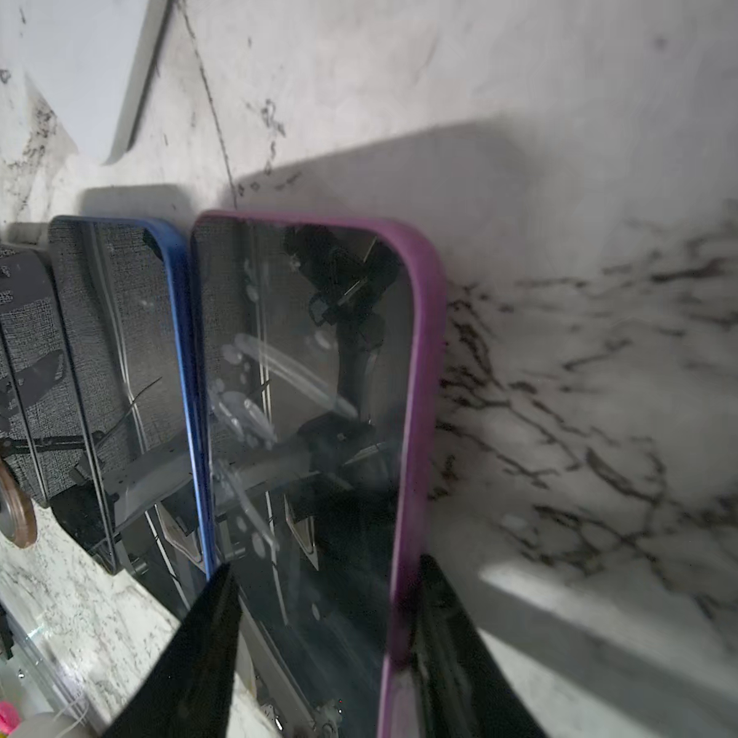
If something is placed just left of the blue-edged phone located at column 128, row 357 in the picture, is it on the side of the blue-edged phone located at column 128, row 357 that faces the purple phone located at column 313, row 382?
no
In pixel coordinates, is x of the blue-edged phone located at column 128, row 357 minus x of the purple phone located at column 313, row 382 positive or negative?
negative
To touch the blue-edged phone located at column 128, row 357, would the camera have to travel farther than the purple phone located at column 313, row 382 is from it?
yes
